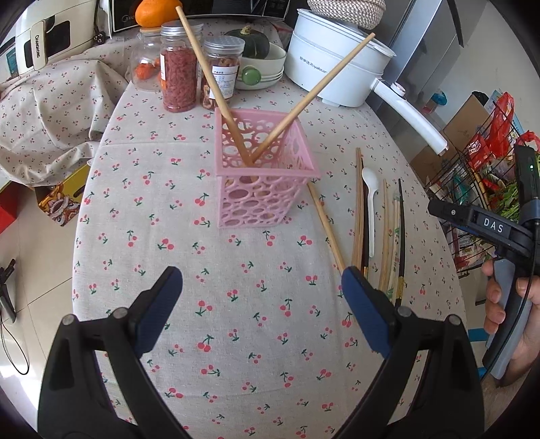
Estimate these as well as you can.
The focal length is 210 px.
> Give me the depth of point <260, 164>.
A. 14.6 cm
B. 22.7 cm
B
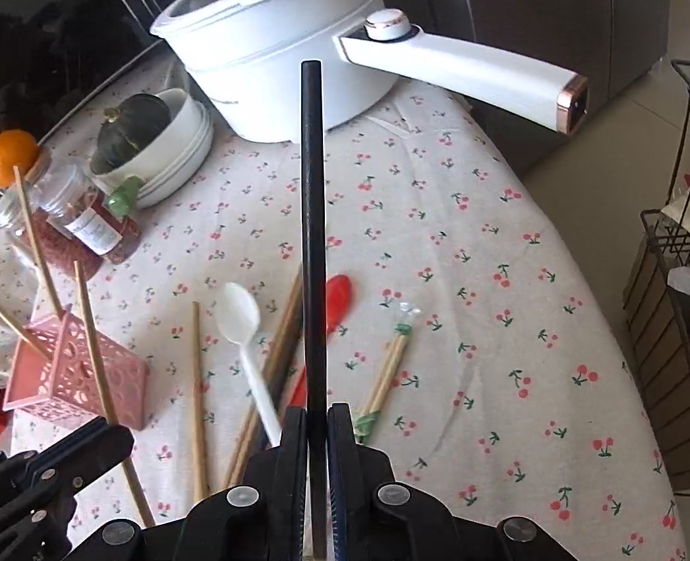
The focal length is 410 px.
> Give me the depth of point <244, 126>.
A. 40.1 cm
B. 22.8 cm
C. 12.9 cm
A
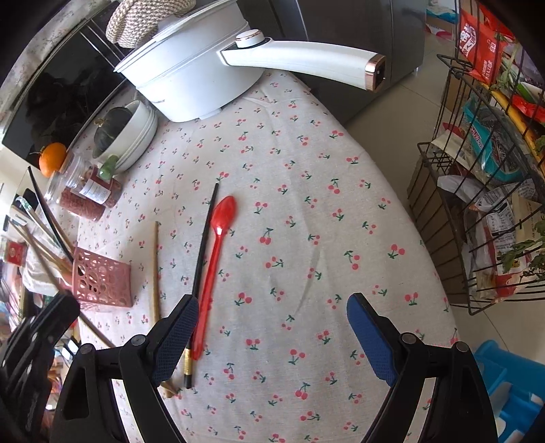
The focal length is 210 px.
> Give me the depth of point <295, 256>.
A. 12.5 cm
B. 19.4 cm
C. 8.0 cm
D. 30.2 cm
B
